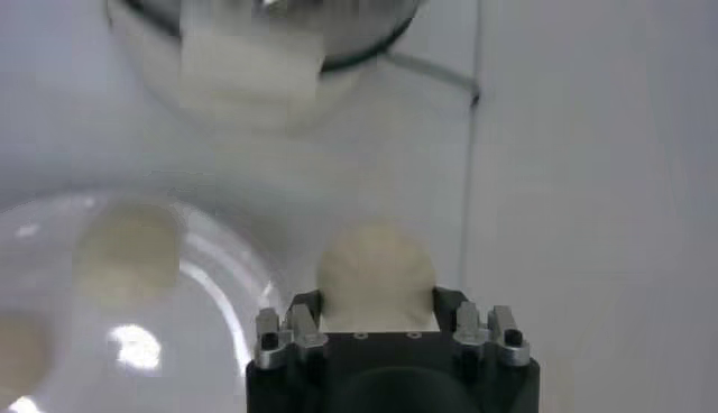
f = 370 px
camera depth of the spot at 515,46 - 0.553 meters
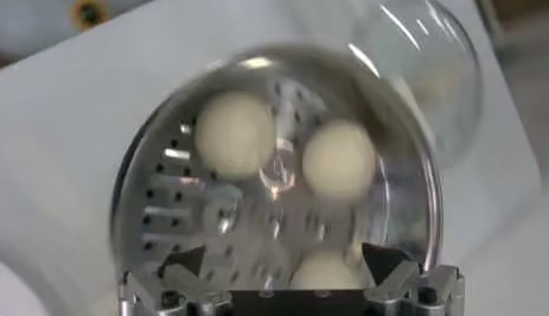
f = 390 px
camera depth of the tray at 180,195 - 0.345 meters
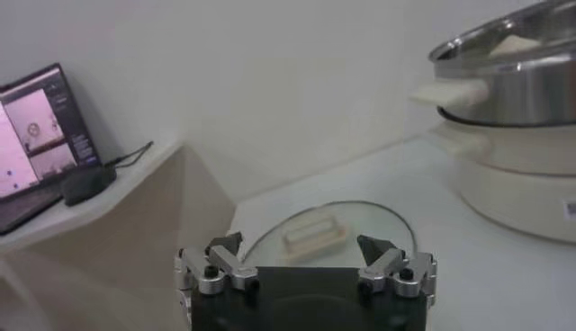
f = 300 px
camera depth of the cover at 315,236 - 0.432 meters
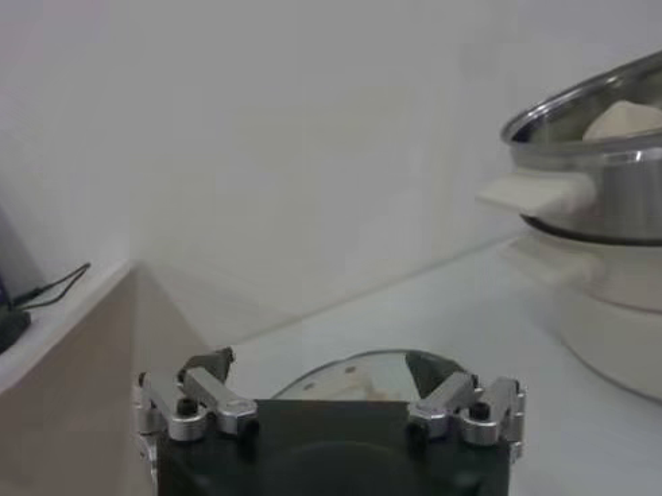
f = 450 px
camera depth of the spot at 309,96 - 0.634 meters
